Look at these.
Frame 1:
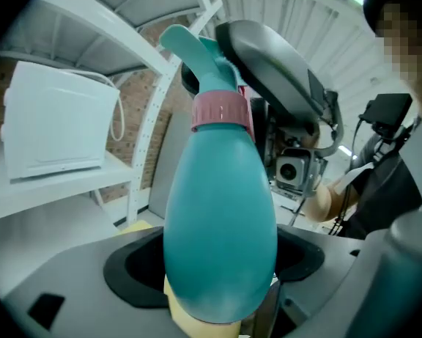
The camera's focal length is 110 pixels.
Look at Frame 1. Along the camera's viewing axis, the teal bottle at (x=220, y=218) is 0.055 m out.
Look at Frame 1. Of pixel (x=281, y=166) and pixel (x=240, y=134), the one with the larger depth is pixel (x=281, y=166).
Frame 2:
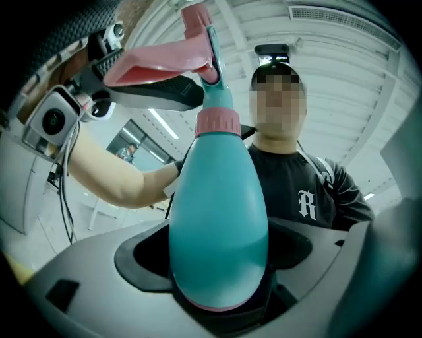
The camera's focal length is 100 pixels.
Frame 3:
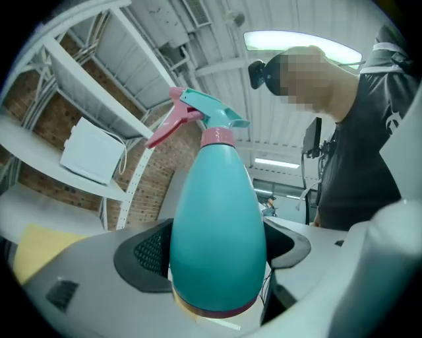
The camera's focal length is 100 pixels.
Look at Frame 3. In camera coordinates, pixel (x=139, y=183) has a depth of 1.139 m.
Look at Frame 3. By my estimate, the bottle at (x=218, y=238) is 0.059 m from the camera.
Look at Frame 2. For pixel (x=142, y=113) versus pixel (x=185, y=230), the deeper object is pixel (x=142, y=113).
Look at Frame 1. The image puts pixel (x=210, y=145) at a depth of 0.070 m.
